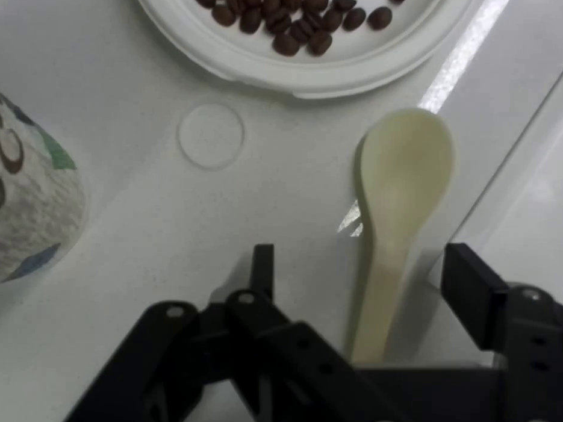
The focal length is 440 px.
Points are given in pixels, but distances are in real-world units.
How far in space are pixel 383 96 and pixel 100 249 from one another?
131 mm

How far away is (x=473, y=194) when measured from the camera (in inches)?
7.10

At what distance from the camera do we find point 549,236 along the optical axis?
0.589ft

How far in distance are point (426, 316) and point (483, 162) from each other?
67mm

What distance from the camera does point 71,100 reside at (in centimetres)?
18.1

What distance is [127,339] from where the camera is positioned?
103 millimetres

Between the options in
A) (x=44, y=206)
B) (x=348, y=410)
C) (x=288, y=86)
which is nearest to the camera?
(x=348, y=410)

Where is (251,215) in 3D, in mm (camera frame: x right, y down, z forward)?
(-12, 2, 179)

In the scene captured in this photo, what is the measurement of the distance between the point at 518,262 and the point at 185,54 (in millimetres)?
160

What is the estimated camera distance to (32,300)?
173 millimetres

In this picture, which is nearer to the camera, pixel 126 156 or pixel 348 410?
pixel 348 410

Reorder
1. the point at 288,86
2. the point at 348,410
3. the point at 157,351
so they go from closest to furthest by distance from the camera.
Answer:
the point at 348,410 < the point at 157,351 < the point at 288,86

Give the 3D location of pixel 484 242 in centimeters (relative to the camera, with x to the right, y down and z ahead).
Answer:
(8.2, 1.3, 17.9)

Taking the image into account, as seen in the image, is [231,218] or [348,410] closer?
[348,410]

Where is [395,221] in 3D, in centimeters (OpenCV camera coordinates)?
(4.5, 0.4, 17.4)

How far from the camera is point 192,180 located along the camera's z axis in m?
0.18

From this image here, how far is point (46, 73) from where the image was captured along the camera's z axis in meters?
0.18

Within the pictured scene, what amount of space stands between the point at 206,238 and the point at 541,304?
0.384 feet

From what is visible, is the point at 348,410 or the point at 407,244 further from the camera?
the point at 407,244

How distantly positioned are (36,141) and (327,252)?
109mm

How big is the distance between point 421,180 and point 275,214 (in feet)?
0.20

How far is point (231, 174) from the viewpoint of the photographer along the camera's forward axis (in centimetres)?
18.0

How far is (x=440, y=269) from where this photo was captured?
6.97 inches
